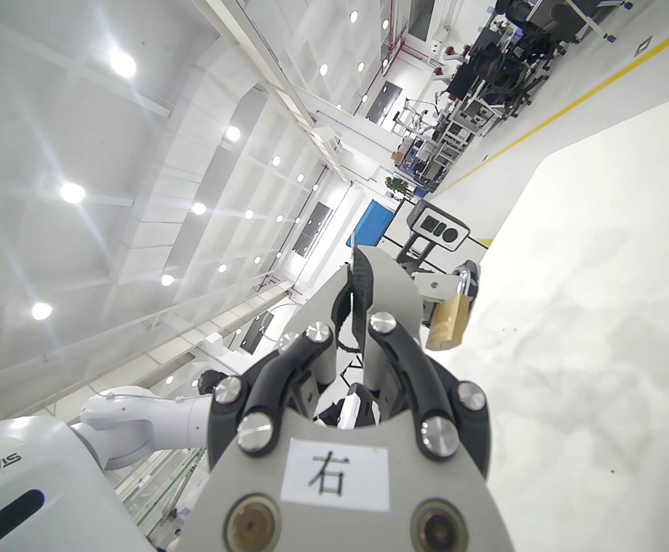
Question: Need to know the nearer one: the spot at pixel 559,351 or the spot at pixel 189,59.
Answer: spot at pixel 559,351

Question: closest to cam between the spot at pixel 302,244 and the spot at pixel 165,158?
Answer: spot at pixel 165,158

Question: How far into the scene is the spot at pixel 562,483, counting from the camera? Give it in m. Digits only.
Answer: 0.19

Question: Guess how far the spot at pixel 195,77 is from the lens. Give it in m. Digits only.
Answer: 3.23

